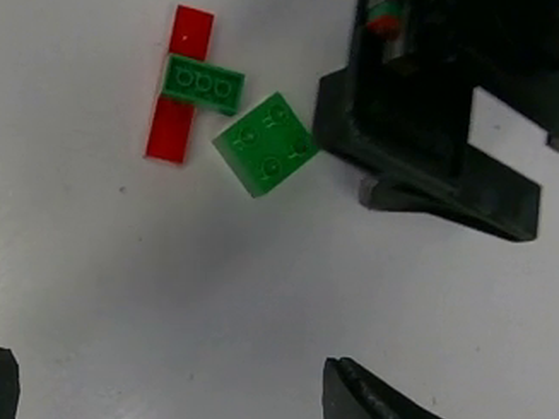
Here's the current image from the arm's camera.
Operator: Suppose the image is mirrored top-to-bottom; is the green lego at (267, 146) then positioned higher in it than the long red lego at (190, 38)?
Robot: Yes
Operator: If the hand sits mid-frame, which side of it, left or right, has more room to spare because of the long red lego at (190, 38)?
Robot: Right
